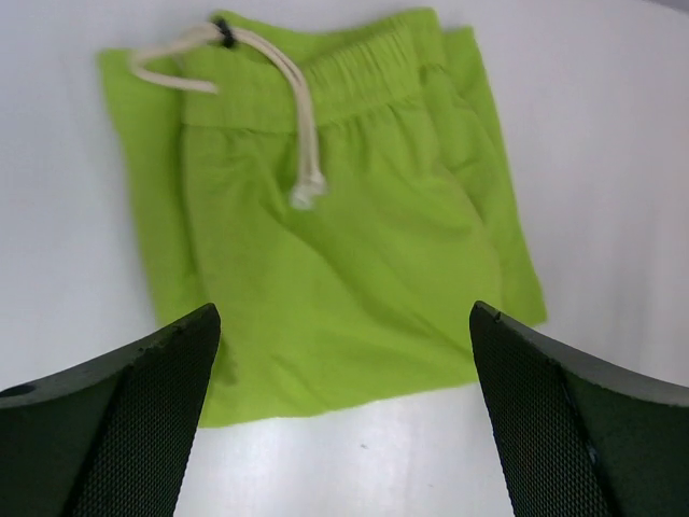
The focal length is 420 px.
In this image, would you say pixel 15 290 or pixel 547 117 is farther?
pixel 547 117

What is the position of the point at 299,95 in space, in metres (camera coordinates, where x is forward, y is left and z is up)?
(0.293, 0.032, 0.115)

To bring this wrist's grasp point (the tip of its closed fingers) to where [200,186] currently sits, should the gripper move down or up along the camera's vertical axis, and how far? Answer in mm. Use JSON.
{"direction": "up", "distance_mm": 65}

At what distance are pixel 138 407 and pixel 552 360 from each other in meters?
0.093

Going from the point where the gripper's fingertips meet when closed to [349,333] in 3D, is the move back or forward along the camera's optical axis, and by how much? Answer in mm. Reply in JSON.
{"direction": "forward", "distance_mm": 152}

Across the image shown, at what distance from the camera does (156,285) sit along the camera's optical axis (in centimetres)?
27.5

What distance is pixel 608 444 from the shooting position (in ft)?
0.232

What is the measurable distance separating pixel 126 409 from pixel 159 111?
0.242m

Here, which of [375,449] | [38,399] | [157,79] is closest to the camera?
[38,399]

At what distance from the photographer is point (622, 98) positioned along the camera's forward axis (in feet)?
1.306

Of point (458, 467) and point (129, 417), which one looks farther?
point (458, 467)

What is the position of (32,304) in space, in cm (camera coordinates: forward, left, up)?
(28.1, 21.3, -3.1)

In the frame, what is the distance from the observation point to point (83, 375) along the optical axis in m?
0.086

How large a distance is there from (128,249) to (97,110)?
100mm

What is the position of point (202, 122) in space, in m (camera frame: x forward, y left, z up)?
(0.272, 0.093, 0.089)

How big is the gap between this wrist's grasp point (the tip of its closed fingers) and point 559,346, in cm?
7.2

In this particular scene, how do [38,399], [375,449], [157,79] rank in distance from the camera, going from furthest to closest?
[375,449] > [157,79] > [38,399]

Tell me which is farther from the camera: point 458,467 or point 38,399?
point 458,467

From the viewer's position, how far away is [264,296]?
288 mm

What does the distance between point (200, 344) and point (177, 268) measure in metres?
0.160

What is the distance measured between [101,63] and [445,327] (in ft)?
0.974

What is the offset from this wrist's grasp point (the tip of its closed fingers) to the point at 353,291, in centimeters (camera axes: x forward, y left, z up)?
(15.6, -0.7, -0.5)

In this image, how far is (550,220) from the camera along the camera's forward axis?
376 millimetres

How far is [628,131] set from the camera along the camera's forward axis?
1.307ft

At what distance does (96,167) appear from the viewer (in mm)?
292

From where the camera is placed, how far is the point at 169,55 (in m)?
0.278

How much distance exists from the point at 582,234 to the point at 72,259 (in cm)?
42.0
